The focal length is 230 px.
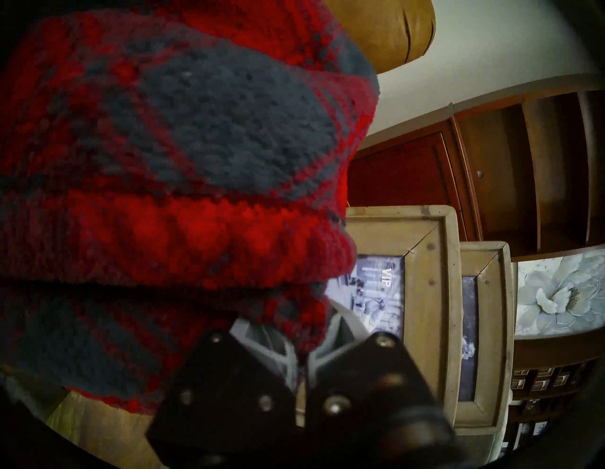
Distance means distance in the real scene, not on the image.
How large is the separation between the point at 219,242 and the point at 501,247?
1.750ft

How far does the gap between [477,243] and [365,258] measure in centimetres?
27.6

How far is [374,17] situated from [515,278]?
199.6 cm

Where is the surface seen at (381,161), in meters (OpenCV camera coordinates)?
(0.429, -0.356, 1.168)

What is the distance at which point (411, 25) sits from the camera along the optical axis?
0.379 meters

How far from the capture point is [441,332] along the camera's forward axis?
248 millimetres

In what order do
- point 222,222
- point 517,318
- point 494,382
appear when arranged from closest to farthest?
point 222,222 → point 494,382 → point 517,318

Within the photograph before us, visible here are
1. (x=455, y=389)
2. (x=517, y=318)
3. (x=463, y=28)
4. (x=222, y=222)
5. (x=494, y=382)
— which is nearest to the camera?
(x=222, y=222)

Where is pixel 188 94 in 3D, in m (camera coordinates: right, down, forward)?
(-0.032, -0.039, 0.061)

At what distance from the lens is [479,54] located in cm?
92.5

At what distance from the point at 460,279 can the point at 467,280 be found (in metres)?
0.223

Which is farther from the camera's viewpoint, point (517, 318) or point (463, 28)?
point (517, 318)

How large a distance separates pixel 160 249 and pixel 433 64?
1.575 m

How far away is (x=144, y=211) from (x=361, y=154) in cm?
127.3

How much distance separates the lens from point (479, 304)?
0.396 meters

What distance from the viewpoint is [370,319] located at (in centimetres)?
29.0

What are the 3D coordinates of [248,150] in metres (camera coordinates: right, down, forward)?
(-0.015, -0.024, 0.069)

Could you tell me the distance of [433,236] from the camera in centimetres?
28.5

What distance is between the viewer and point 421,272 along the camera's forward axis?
0.919ft

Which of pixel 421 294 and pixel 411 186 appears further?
pixel 411 186

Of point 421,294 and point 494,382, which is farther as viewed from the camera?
point 494,382

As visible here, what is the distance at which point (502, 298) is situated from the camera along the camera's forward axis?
37.6cm

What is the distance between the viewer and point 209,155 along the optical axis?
0.065 metres
